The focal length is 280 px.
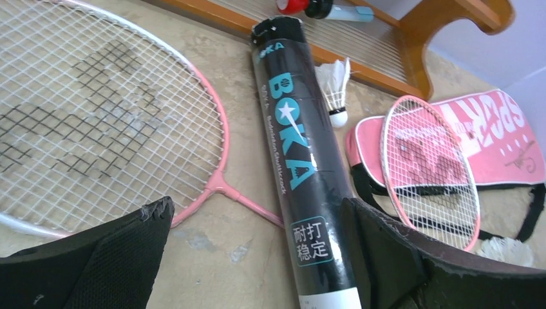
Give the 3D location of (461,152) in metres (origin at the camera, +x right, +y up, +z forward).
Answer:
(0.306, 0.007, 0.454)

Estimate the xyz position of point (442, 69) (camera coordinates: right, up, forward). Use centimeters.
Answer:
(38.2, 20.3, 63.2)

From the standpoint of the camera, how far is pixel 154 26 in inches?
11.31

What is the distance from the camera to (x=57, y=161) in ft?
0.66

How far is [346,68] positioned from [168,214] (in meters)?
0.29

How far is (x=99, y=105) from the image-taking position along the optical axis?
0.23 m

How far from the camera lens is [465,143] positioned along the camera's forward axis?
472mm

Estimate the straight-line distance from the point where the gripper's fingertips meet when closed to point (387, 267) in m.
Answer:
0.07

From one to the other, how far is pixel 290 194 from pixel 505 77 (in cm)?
85.7

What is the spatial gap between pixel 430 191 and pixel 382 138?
103 millimetres

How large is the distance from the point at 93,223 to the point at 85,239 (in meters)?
0.14

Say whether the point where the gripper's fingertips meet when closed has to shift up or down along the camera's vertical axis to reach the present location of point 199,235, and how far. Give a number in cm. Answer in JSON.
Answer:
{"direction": "down", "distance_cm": 4.2}

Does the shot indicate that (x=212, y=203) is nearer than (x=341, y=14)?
Yes

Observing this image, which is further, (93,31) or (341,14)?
(341,14)

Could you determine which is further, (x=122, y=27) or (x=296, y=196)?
(x=122, y=27)

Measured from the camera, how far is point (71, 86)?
0.22 metres

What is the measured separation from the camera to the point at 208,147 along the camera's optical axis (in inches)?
10.56

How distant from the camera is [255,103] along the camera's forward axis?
1.042 feet

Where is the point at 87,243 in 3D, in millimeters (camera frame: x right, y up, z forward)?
(-57, -26, 83)

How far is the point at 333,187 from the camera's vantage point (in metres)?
0.23

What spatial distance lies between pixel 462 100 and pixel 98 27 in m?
0.59

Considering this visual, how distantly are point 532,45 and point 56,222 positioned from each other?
95.0cm

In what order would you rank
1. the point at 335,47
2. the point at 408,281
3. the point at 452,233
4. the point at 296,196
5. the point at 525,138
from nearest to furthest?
the point at 408,281, the point at 296,196, the point at 452,233, the point at 335,47, the point at 525,138

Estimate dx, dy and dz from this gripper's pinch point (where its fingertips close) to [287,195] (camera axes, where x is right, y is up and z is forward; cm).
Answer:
(1.7, -0.8, 9.3)

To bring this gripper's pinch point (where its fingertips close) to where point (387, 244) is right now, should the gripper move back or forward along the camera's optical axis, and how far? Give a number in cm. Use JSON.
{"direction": "back", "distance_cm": 4.8}

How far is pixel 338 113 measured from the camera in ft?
1.16

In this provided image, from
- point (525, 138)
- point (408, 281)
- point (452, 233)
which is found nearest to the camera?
point (408, 281)
